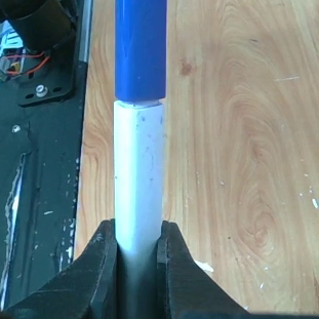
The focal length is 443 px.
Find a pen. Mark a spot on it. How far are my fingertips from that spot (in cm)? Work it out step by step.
Where the fingertips would meet: at (143, 234), depth ≈ 14.9 cm
Pen: at (138, 173), depth ≈ 10.9 cm
Ahead = object depth - fingertip depth = 10.9 - 14.9 = -4.0 cm
Right of the fingertips ≈ 0.0 cm
Down from the fingertips ≈ -2.0 cm
Total distance = √(ahead² + right² + down²) = √((-4.0)² + 0.0² + (-2.0)²) = 4.5 cm
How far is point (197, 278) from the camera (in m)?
0.09
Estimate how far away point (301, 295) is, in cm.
32.0
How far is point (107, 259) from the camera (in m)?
0.11
